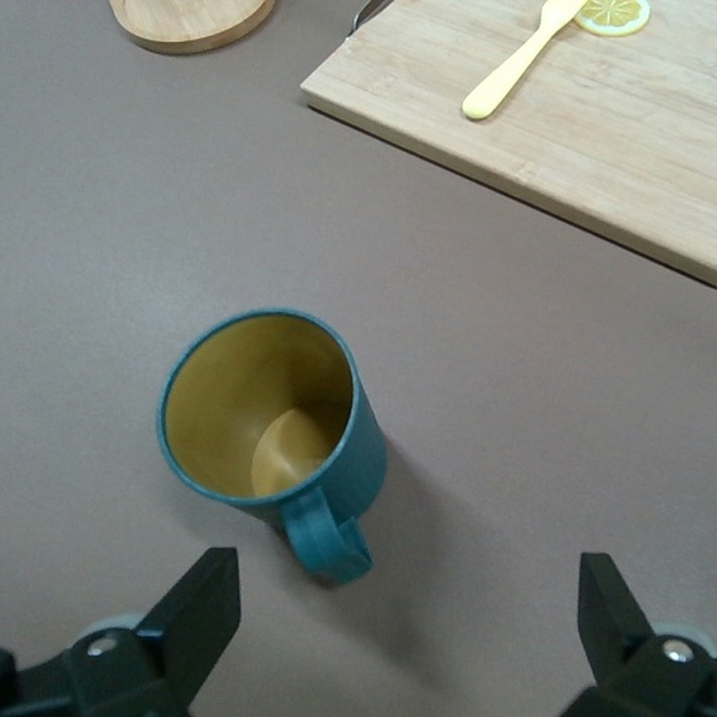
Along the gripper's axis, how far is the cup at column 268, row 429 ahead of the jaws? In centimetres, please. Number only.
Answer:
15.7
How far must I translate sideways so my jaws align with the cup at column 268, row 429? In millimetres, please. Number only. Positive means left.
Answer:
89
